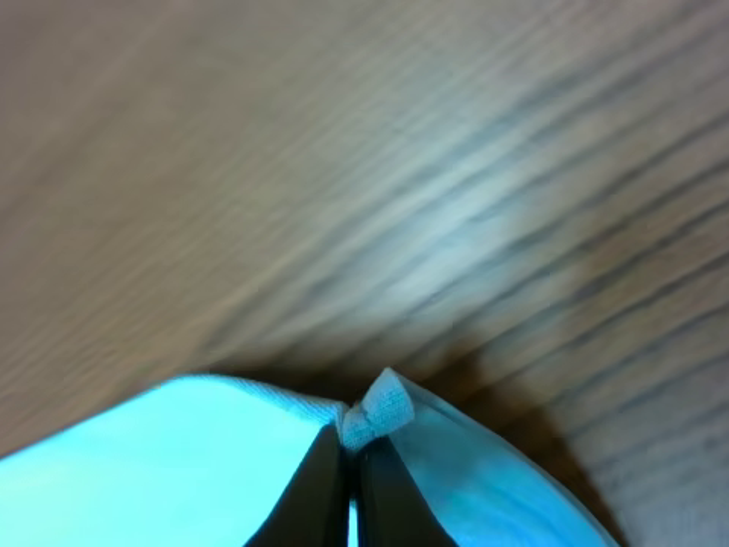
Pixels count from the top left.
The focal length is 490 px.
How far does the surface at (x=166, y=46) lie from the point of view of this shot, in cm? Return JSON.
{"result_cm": 16}

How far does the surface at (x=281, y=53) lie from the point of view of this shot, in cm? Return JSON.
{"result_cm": 15}

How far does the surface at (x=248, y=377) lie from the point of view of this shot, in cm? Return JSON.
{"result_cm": 17}

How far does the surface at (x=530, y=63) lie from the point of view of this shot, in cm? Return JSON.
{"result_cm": 13}

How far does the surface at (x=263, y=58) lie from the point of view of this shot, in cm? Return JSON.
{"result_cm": 15}

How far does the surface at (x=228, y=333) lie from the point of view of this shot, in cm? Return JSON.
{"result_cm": 17}

